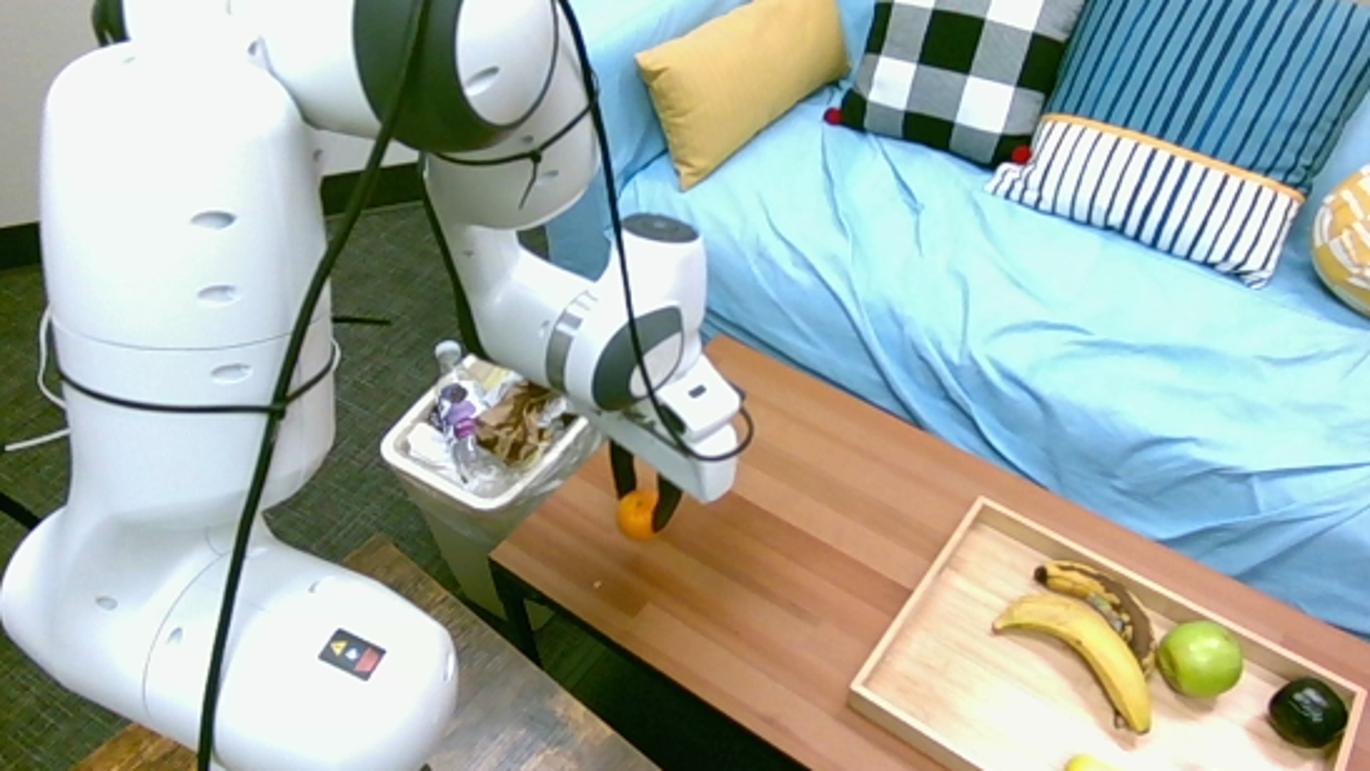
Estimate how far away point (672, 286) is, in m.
0.839
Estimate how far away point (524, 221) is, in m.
0.629
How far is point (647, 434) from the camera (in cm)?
98.3
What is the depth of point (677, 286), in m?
0.844
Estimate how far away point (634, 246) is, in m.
0.838
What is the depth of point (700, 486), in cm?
96.0
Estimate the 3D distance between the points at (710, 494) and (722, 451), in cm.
4.6
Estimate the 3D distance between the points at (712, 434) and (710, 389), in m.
0.042
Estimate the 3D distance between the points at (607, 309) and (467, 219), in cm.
15.9
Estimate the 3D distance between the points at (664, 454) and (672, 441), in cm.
2.0
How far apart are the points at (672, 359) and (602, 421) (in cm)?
21.9
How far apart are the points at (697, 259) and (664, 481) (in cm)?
25.4
